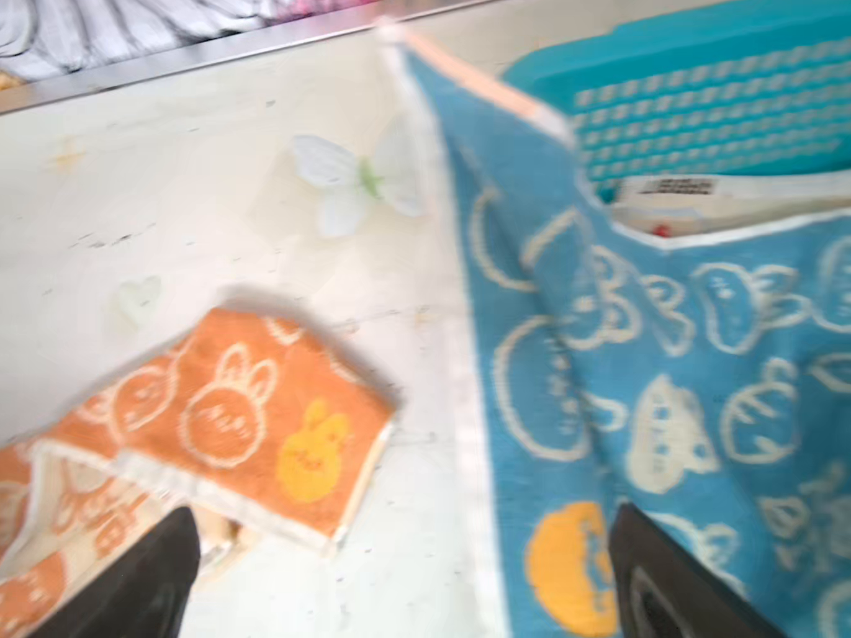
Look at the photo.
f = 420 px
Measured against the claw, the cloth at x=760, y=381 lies right.
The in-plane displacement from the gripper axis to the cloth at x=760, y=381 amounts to 192 millimeters to the right and 52 millimeters down.
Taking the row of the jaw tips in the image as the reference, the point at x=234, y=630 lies below it.
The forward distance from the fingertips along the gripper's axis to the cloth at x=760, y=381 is 114 millimeters.
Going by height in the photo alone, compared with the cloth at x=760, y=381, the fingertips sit lower.
